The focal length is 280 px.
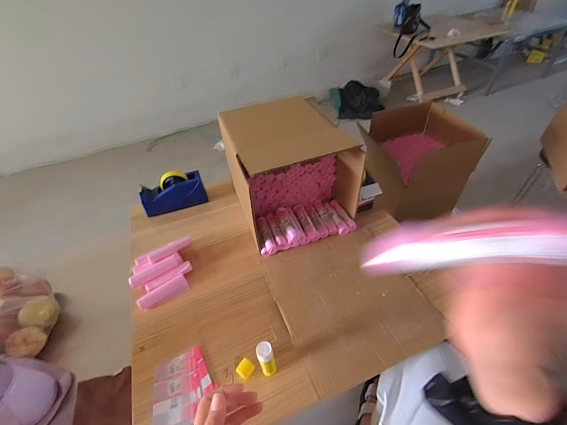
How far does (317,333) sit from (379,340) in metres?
0.132

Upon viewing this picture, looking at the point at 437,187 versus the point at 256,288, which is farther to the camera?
the point at 437,187

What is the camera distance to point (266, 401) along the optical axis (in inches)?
21.18

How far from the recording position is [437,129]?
1103 millimetres

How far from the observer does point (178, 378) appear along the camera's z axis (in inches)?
22.83

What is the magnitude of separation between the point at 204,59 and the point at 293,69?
0.796 meters

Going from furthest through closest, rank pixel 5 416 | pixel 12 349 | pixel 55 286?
pixel 55 286 > pixel 12 349 > pixel 5 416

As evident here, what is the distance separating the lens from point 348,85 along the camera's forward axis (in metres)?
2.482

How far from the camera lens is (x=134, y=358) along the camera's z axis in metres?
0.615

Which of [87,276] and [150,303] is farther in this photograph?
[87,276]

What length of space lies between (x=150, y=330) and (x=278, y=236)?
0.383 meters

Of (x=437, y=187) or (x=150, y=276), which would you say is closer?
(x=150, y=276)

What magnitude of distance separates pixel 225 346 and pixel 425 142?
1032 mm

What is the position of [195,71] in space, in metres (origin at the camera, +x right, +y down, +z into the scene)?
(-0.787, -1.258, 2.523)

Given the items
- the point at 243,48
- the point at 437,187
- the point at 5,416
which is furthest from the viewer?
the point at 243,48

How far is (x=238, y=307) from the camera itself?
69.2 cm

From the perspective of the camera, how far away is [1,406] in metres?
0.531

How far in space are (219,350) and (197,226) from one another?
0.406m

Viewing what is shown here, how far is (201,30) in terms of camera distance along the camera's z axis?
2415mm

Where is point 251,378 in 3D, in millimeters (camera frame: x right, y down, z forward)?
(-64, 334, 566)

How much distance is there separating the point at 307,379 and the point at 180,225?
0.591 meters

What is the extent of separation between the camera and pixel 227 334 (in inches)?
25.38

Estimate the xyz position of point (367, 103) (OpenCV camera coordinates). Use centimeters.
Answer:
(68.0, -87.9, 227.8)
